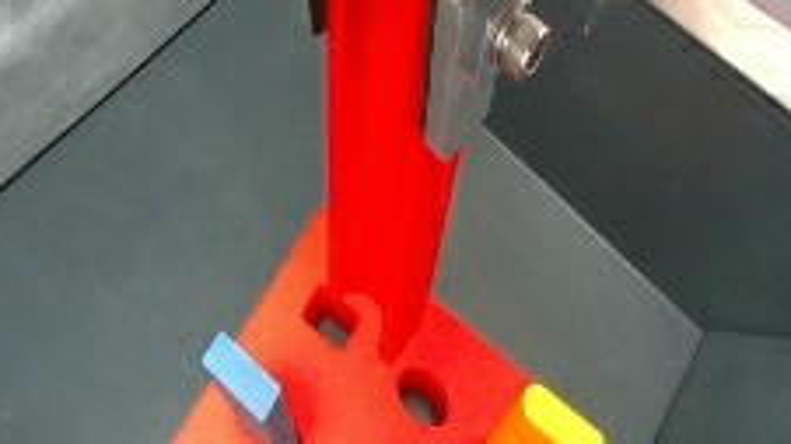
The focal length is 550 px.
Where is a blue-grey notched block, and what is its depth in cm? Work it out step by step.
Pixel: (253, 396)
Edge pixels: (237, 409), (278, 382)
Span in the image = √((278 - 237)² + (409 - 382)²) = 49 px
Real span ≈ 2.4 cm
Distance from the camera = focal length · real span / span in the image = 550 · 2.4 / 49 = 26.9 cm
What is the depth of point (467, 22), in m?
0.12
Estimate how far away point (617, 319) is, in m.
0.44
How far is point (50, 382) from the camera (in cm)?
41.1
